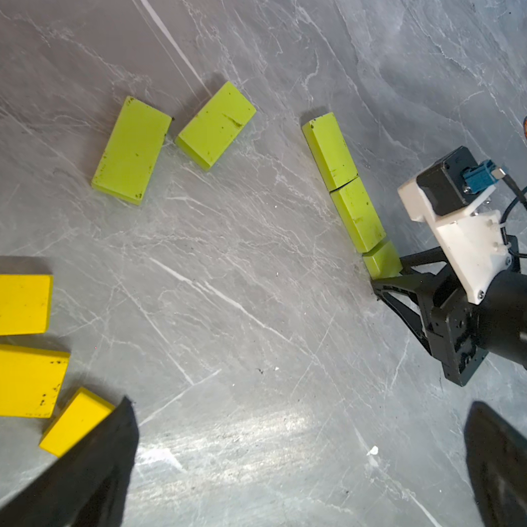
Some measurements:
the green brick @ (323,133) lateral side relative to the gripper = right
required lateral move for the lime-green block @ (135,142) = left
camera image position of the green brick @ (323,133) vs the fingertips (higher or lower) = higher
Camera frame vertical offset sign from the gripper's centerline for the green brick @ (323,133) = up
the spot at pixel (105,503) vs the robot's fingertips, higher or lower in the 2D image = lower
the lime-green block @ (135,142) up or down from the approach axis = up
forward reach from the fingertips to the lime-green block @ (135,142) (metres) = 0.157
